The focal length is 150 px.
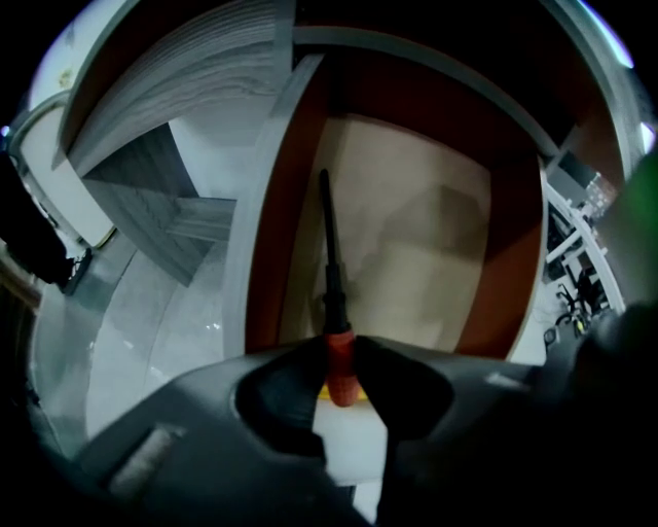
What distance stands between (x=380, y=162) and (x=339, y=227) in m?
0.067

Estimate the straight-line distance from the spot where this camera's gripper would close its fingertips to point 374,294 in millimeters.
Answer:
37

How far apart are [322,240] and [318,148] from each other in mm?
78

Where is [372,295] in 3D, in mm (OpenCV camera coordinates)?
(30, 29, 122)

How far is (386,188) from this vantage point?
116 millimetres

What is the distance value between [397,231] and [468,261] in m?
0.079

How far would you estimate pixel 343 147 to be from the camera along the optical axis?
113 millimetres

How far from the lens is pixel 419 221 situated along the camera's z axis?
11.8cm

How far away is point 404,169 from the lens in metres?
0.115

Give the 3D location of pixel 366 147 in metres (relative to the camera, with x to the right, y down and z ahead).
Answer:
(0.026, -0.095, 0.113)

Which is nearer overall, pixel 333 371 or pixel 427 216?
pixel 333 371

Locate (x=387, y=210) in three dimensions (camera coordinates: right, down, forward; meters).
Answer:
(0.041, -0.040, 0.118)

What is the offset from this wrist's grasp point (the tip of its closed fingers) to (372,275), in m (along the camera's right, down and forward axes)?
(0.022, -0.042, 0.011)

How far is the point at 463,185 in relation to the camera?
4.50 inches

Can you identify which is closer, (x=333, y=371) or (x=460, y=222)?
(x=333, y=371)

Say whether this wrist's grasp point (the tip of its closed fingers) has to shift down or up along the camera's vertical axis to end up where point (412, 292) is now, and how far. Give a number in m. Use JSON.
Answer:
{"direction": "up", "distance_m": 0.026}

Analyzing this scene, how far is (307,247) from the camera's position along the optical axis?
0.117m

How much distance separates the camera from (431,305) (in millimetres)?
124

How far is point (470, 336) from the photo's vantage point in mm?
115

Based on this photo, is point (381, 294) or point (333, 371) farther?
point (381, 294)

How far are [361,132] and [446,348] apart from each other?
0.223 metres

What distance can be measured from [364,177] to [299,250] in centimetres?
7.8

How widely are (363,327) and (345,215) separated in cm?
9.4

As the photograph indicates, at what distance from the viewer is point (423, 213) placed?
11.8 cm

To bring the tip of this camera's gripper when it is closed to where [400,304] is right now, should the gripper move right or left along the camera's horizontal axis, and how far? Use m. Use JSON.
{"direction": "right", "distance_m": 0.047}
